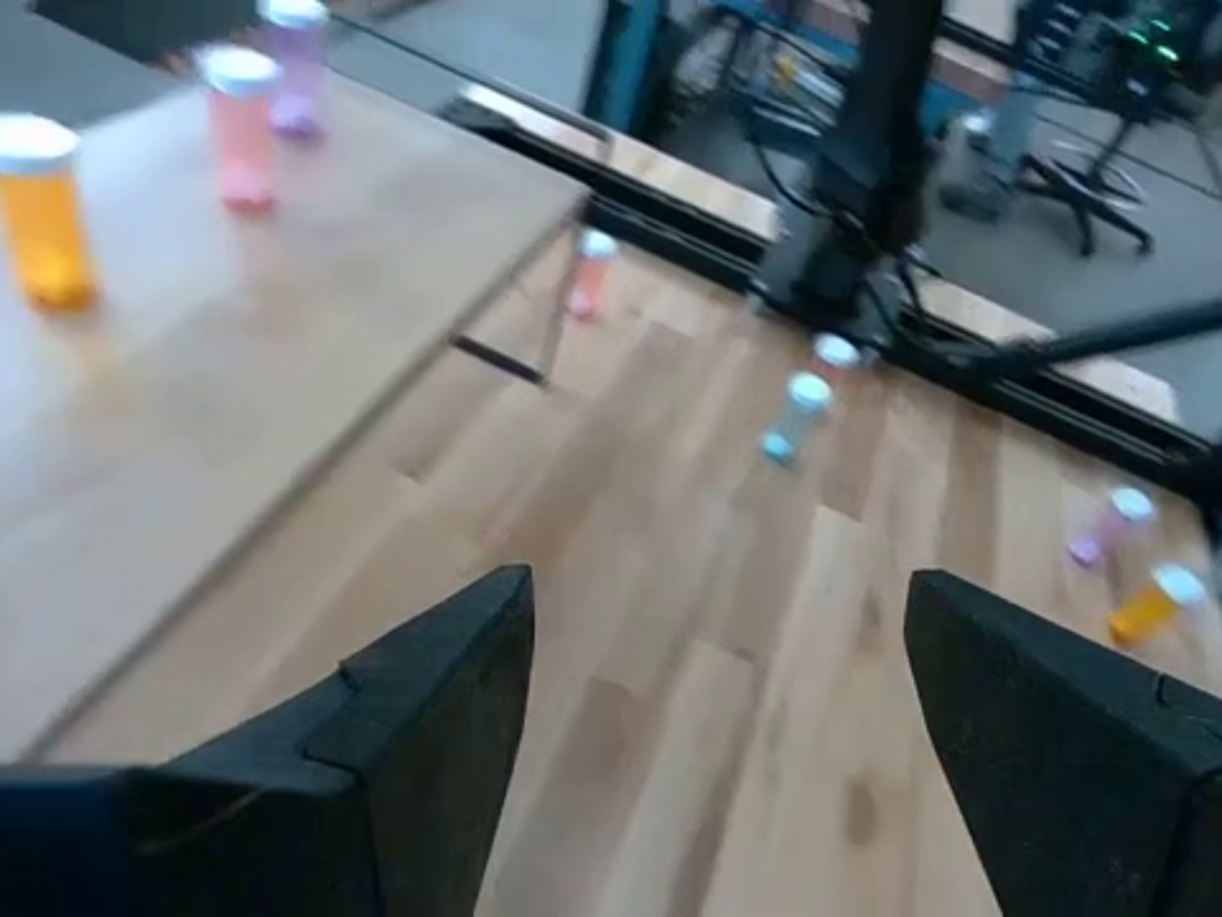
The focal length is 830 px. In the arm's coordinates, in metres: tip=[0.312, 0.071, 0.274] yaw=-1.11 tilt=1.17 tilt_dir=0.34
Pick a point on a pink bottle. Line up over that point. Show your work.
Pink bottle: pixel (240, 72)
Where the gripper would land: below the picture
Offset right in the picture: about -0.168 m
Offset up in the picture: about 0.282 m
Picture right, in the arm's axes = (cos(yaw), sin(yaw)) = (cos(-1.11), sin(-1.11)) = (0.445, -0.896)
Picture up, in the arm's axes = (-sin(yaw), cos(yaw)) = (0.896, 0.445)
Move = offset right * picture right + offset up * picture up = -0.168 * (0.445, -0.896) + 0.282 * (0.896, 0.445) = (0.178, 0.276) m
Target = tip + move = (0.312, 0.071) + (0.178, 0.276) = (0.490, 0.347) m
Distance to move = sqrt(0.178^2 + 0.276^2) = 0.328 m
Lined up already (within 0.02 m)? 0.328 >= 0.02, so no
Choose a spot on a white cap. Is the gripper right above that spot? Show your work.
White cap: pixel (21, 143)
Where the gripper would land: below the picture
Offset right in the picture: about -0.203 m
Offset up in the picture: about 0.194 m
Picture right, in the arm's axes = (cos(yaw), sin(yaw)) = (cos(-1.11), sin(-1.11)) = (0.445, -0.896)
Picture up, in the arm's axes = (-sin(yaw), cos(yaw)) = (0.896, 0.445)
Move = offset right * picture right + offset up * picture up = -0.203 * (0.445, -0.896) + 0.194 * (0.896, 0.445) = (0.083, 0.268) m
Target = tip + move = (0.312, 0.071) + (0.083, 0.268) = (0.395, 0.339) m
Distance to move = sqrt(0.083^2 + 0.268^2) = 0.281 m
Lined up (within 0.02 m)? 0.281 >= 0.02, so no
